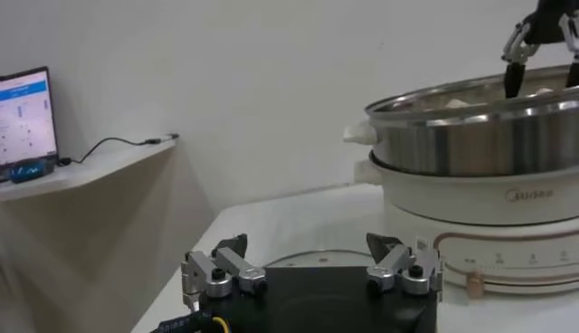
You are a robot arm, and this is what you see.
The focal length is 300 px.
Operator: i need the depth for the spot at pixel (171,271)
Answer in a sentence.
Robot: From the viewpoint of this photo, the spot at pixel (171,271) is 91.5 cm away.
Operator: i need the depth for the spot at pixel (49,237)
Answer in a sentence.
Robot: From the viewpoint of this photo, the spot at pixel (49,237) is 92.0 cm away.
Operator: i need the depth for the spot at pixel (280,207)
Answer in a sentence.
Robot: From the viewpoint of this photo, the spot at pixel (280,207) is 74.6 cm away.
